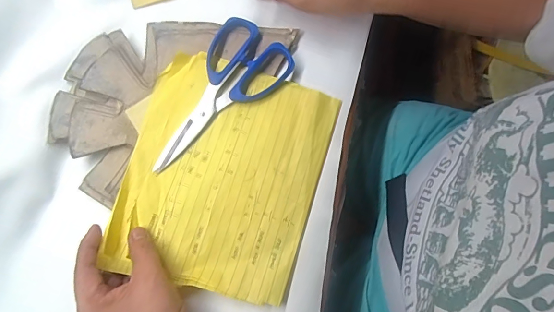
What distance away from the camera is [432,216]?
13.59 inches

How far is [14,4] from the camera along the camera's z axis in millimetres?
358

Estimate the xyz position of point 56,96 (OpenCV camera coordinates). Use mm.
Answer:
(-228, -62, 370)

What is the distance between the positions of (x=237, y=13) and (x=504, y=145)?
0.978ft

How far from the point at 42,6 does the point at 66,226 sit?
23.1 centimetres

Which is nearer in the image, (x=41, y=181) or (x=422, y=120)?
(x=41, y=181)

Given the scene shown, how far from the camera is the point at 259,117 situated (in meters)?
0.373

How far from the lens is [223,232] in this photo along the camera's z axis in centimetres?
34.9

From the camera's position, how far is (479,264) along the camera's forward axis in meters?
0.260

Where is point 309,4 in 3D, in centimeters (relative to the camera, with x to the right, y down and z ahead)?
(3.2, -14.7, 34.7)

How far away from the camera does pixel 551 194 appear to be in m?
0.230

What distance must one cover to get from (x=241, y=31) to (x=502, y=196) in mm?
289

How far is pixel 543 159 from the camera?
0.232m

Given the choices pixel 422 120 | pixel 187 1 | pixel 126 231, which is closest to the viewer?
pixel 126 231

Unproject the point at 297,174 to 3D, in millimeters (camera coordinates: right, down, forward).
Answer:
(21, 19, 362)

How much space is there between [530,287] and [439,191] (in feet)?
0.461

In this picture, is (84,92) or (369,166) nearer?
(84,92)

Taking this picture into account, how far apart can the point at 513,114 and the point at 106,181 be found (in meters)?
0.366

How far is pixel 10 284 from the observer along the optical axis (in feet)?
1.125

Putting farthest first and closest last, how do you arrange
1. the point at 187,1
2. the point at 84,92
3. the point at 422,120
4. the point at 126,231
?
the point at 422,120, the point at 187,1, the point at 84,92, the point at 126,231

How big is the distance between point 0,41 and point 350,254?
0.482 m

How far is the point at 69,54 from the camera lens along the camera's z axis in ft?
1.247

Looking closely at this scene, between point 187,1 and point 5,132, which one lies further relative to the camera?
point 187,1
